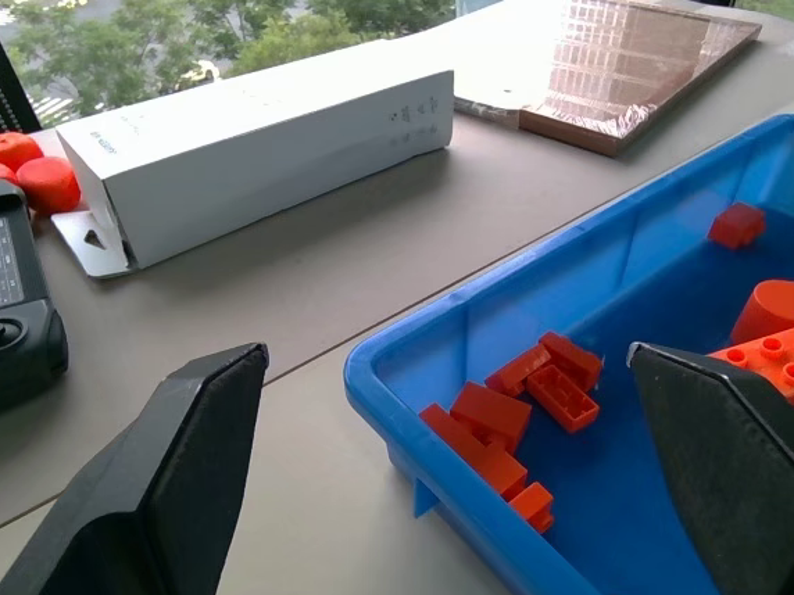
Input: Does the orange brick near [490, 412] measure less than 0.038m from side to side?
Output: Yes.
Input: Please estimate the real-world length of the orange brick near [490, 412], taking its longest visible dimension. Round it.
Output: 0.03m.
